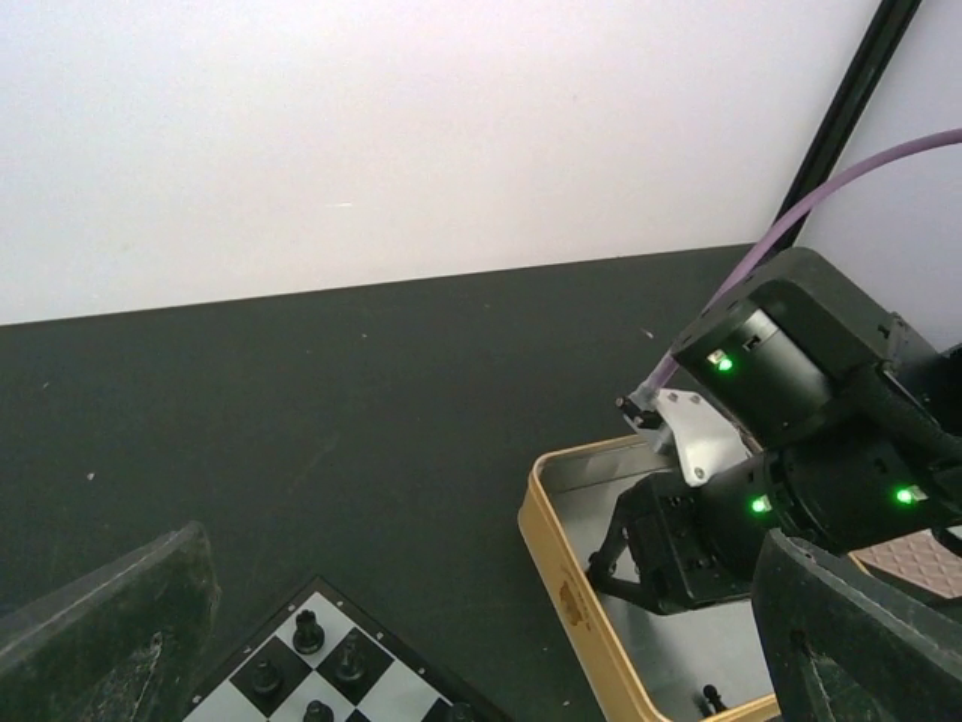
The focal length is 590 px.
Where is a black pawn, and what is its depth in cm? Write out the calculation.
Location: (308, 635)
Edges: (308, 611), (308, 653)
Apparent size = 653 - 611 = 42 px
True size ≈ 2.2 cm
Depth = focal length × true size / apparent size = 590 × 2.2 / 42 = 30.9 cm
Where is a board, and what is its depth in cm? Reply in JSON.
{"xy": [399, 688], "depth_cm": 32.0}
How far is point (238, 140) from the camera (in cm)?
52.3
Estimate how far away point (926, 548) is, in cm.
41.2
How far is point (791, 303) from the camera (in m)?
0.223
